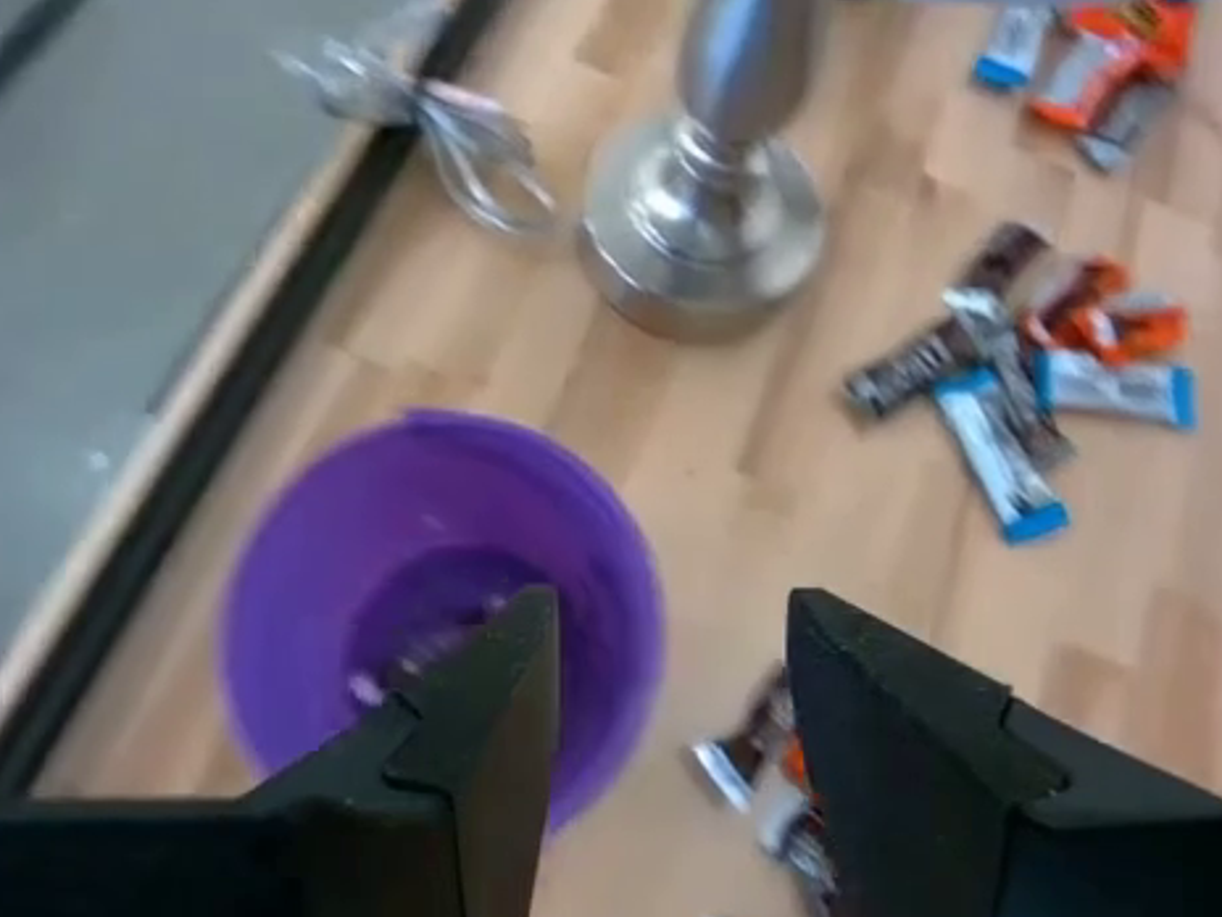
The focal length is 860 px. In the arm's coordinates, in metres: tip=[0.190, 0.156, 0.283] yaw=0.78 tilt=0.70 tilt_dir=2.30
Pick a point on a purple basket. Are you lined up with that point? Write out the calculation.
Purple basket: at (449, 509)
Spot straight below the gripper: (609, 727)
Error right in the image ≈ -0.067 m
Error up in the image ≈ 0.094 m
Image right, in the arm's axes = (cos(yaw), sin(yaw)) = (cos(0.78), sin(0.78)) = (0.711, 0.703)
Image up, in the arm's axes = (-sin(yaw), cos(yaw)) = (-0.703, 0.711)
Move = error right × image right + error up × image up = -0.067 × (0.711, 0.703) + 0.094 × (-0.703, 0.711) = (-0.114, 0.020) m
New position = tip + move = (0.190, 0.156) + (-0.114, 0.020) = (0.076, 0.176) m
Length of the move = √((-0.114)² + 0.020²) = 0.116 m
Lined up (within 0.02 m)? 0.116 ≥ 0.02, so no
